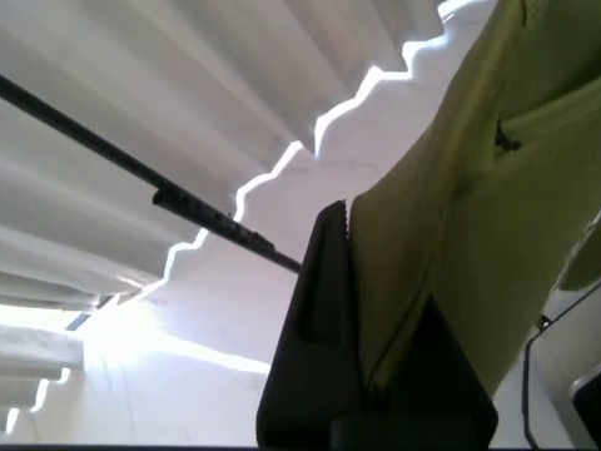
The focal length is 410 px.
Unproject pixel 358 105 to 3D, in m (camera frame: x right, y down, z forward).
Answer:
(0.211, -0.430, 1.457)

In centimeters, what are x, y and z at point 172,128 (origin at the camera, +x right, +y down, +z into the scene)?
(-39.2, -29.8, 126.3)

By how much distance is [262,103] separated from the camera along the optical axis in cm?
129.8

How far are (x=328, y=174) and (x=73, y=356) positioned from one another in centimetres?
128.3

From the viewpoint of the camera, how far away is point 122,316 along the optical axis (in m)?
1.696

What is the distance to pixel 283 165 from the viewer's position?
1.540 m

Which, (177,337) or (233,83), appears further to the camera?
(177,337)

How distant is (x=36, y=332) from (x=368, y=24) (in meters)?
1.647

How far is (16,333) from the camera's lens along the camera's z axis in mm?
1544

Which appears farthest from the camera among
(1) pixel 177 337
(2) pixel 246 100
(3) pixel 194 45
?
(1) pixel 177 337

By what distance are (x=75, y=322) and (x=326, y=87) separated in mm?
1413

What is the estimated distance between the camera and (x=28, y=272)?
1.398 metres

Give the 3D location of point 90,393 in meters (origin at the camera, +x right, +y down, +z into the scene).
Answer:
(-0.828, 0.667, 1.625)

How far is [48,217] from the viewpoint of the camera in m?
1.277

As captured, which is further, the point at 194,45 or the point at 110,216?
the point at 110,216

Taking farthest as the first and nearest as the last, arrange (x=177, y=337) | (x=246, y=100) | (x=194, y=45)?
(x=177, y=337)
(x=246, y=100)
(x=194, y=45)

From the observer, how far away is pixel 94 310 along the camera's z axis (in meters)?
1.722

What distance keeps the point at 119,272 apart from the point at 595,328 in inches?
57.72

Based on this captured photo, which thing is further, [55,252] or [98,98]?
[55,252]

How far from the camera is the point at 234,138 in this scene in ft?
4.528

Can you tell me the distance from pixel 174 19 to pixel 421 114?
778 millimetres

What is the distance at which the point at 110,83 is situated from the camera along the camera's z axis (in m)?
1.089

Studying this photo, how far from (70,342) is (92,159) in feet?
2.952
